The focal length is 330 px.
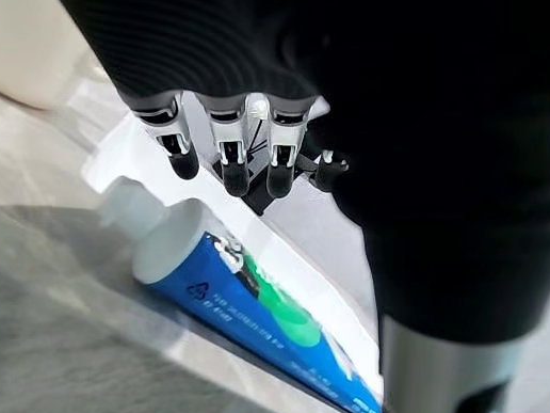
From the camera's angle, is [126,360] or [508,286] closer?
[508,286]

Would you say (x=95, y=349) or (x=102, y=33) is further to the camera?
(x=95, y=349)

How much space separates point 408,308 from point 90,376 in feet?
0.336

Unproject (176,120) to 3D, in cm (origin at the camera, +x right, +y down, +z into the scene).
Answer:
(-3.8, -3.3, 13.0)

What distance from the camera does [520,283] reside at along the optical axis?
6.3cm

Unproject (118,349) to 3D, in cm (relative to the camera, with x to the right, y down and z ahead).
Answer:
(-5.3, 4.8, 10.6)

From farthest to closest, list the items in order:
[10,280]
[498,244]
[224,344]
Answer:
[224,344] > [10,280] > [498,244]

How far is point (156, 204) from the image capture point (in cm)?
16.6

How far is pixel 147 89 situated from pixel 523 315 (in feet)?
0.349

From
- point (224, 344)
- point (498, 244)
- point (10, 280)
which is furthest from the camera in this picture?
point (224, 344)

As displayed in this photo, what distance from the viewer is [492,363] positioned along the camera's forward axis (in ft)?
0.223

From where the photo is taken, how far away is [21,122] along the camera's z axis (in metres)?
0.164

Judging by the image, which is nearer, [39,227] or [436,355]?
[436,355]

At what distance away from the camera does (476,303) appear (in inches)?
2.36

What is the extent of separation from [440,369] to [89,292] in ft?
0.365

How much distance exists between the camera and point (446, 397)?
0.243 feet

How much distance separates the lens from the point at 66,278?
0.113 meters

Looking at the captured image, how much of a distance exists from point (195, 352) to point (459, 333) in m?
0.093

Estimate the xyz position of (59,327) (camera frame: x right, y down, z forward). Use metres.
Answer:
(-0.070, 0.039, 0.102)

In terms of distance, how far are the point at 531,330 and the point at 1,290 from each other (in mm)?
140

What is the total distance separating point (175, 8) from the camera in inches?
2.77

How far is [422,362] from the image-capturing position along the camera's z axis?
2.83 inches

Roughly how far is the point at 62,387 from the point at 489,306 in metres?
0.120
